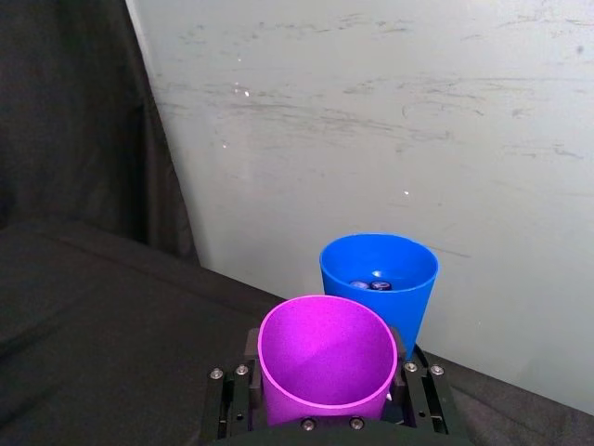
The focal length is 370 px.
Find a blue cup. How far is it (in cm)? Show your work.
Position in the image: (393, 259)
Endpoints: (336, 239), (424, 308)
Size in pixels = √((424 − 336)² + (308 − 239)²) = 112 px
Physical size ≈ 6.5 cm
Depth = focal length × physical size / size in pixels = 370 × 6.5 / 112 = 21.5 cm
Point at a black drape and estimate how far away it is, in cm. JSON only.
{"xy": [85, 157], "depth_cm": 73.1}
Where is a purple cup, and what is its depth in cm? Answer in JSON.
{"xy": [327, 350], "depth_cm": 16.4}
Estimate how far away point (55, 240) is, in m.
0.612
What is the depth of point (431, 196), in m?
0.567
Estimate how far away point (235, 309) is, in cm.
43.4
